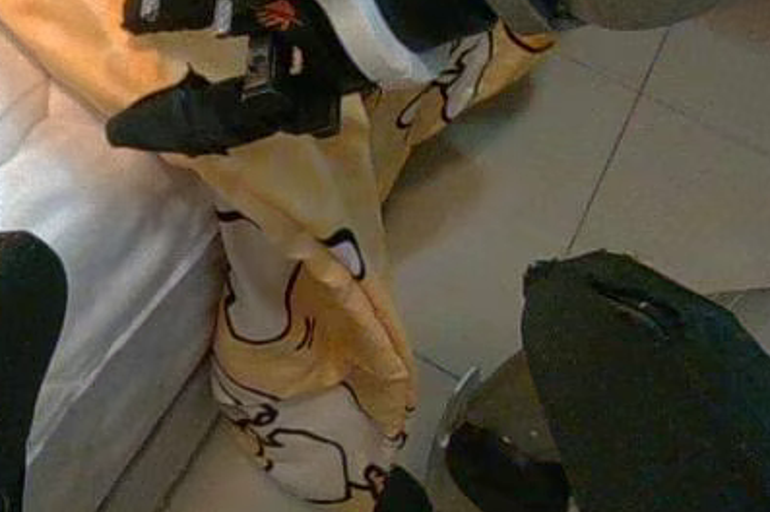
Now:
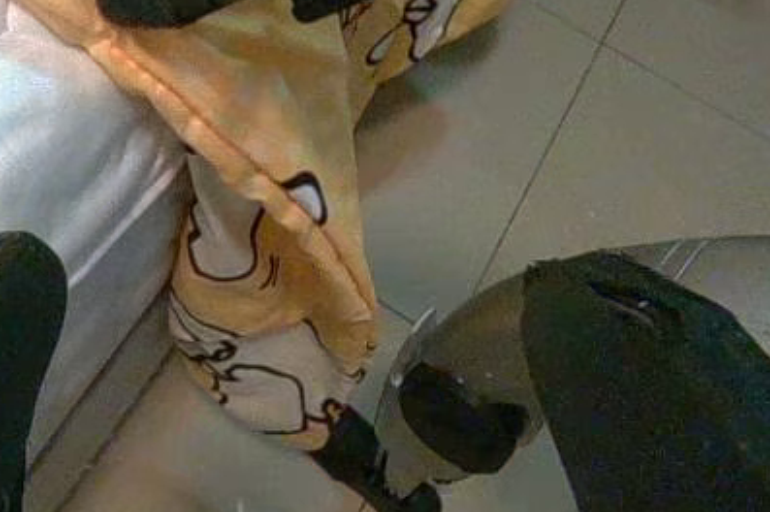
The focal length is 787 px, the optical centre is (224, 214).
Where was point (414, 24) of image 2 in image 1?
[443, 86]
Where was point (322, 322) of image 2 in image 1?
[360, 383]
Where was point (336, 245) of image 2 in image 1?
[373, 301]
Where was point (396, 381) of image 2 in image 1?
[443, 441]
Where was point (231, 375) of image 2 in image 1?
[274, 440]
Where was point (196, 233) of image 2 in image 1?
[232, 298]
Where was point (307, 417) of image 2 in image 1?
[350, 485]
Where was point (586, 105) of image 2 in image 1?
[627, 155]
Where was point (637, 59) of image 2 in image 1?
[676, 107]
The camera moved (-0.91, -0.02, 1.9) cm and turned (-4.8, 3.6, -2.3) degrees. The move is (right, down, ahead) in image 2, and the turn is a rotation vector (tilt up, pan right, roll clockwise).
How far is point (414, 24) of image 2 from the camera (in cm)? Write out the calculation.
In image 1: (443, 86)
Lens distortion: small
With the camera's turn undone = (443, 86) rotated by (4.8, -3.6, 2.3) degrees = (400, 28)
Parallax in x = 400 - 414 = -14 px
Pixels from centre = 400 - 224 = 176 px
Depth = (focal length · move right - pixels from centre · move ahead) / parallax = (787 · (-0.91) - 176 · 1.9) / (-14) = (-716.17 - 334.4) / (-14) = -1050.57 / (-14) = 75.0 cm
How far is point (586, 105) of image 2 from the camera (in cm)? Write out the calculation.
In image 1: (627, 155)
Lens distortion: small
With the camera's turn undone = (627, 155) rotated by (4.8, -3.6, 2.3) degrees = (573, 106)
Parallax in x = 573 - 586 = -13 px
Pixels from centre = 573 - 224 = 349 px
Depth = (focal length · move right - pixels from centre · move ahead) / parallax = (787 · (-0.91) - 349 · 1.9) / (-13) = (-716.17 - 663.1) / (-13) = -1379.27 / (-13) = 106.1 cm
